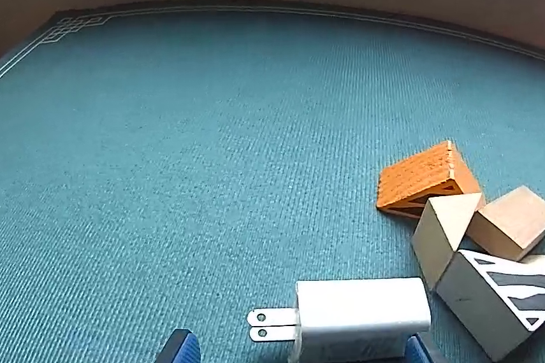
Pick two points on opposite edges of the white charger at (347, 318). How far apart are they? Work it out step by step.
True size ≈ 5.8 cm
Opposite edges: (250, 328), (429, 311)
Size in the image = √((429 − 250)² + (328 − 311)²) = 180 px
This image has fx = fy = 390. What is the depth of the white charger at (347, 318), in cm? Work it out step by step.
Depth = focal length × true size ÷ size in the image = 390 × 5.8 ÷ 180 = 12.6 cm
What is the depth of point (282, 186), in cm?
19.1
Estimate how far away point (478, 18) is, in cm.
36.1
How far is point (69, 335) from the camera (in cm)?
13.4
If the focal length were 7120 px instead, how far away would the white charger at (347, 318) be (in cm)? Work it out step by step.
Depth = focal length × true size ÷ size in the image = 7120 × 5.8 ÷ 180 = 229.4 cm
